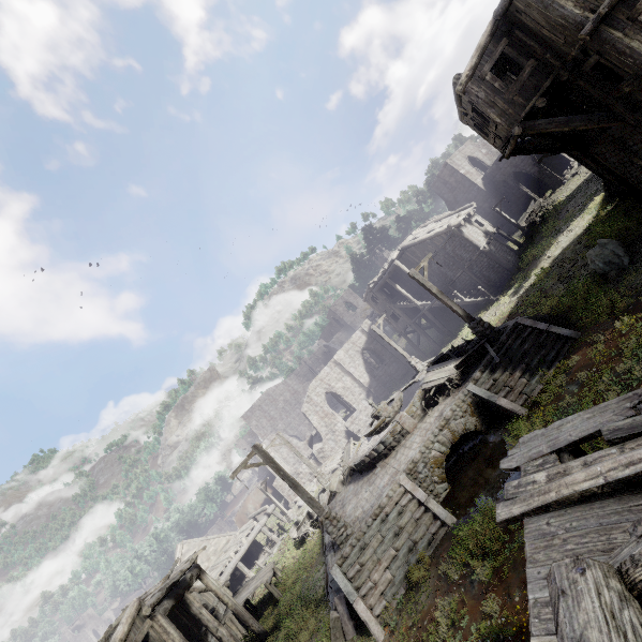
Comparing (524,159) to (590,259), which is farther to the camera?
(524,159)

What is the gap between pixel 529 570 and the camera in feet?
11.3

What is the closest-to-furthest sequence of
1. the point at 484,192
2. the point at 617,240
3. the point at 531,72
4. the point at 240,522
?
1. the point at 531,72
2. the point at 617,240
3. the point at 484,192
4. the point at 240,522

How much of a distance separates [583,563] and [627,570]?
231 mm

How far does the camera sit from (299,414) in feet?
189

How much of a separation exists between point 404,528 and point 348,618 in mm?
3196

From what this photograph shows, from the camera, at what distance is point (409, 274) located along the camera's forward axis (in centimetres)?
1552

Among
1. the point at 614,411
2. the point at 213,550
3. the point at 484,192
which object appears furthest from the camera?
the point at 484,192

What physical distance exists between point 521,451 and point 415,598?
7.38 m

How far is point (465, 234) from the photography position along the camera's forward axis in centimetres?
2897

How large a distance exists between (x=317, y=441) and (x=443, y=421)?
2849 centimetres

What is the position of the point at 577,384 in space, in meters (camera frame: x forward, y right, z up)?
(10.31, 7.86, -1.92)

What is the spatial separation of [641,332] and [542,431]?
7287 millimetres

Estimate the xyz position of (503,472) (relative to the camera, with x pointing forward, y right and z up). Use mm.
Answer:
(10315, 5546, -4561)

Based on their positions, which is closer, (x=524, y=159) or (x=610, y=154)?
(x=610, y=154)

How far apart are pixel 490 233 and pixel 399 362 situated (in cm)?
1711

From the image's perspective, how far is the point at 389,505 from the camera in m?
12.0

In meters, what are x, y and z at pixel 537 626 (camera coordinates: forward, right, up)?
(3.00, 1.90, -2.67)

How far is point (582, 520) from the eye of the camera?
3492 mm

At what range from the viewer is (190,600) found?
587 inches

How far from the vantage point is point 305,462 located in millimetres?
22532

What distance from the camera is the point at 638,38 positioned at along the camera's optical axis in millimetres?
8765

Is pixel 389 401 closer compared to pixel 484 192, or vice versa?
pixel 389 401
